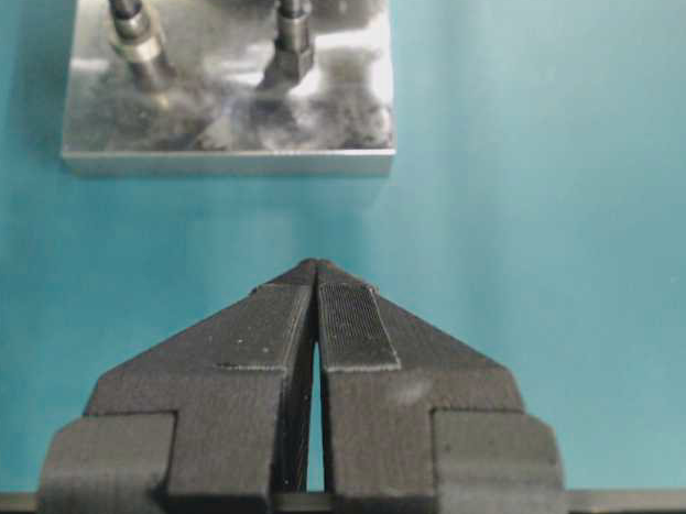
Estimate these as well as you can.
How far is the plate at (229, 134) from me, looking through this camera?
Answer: Approximately 31.0 cm
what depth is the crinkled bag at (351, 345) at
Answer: Crinkled bag not found
